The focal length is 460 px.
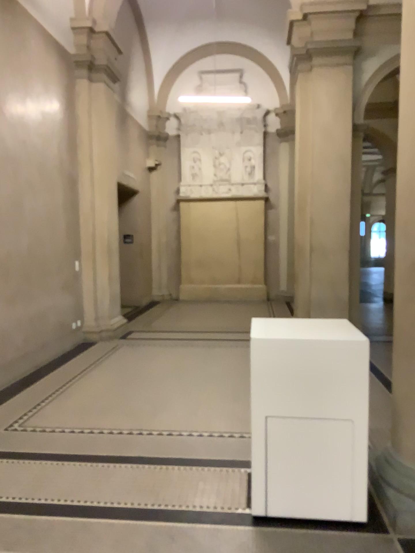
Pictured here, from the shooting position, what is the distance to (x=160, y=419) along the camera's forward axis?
3.81 metres

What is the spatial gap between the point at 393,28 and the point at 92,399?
3746mm

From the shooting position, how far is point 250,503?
257cm

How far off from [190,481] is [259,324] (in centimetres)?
110

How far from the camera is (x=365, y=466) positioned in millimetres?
2383

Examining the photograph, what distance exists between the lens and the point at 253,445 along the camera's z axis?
2420 mm

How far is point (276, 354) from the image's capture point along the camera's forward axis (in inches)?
93.3

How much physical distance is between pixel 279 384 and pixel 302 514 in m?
0.71

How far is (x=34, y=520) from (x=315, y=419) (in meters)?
1.59

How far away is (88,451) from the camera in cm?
324

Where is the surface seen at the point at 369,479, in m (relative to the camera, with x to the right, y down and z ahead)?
(0.92, 1.16, 2.59)

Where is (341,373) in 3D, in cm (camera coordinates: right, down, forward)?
(68, 51, 235)

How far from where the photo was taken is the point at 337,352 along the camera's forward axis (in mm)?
2340

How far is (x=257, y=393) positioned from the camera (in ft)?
7.86

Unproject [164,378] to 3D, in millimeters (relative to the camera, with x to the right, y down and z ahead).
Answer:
(-474, 1110, 4914)

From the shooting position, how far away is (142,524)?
96.0 inches
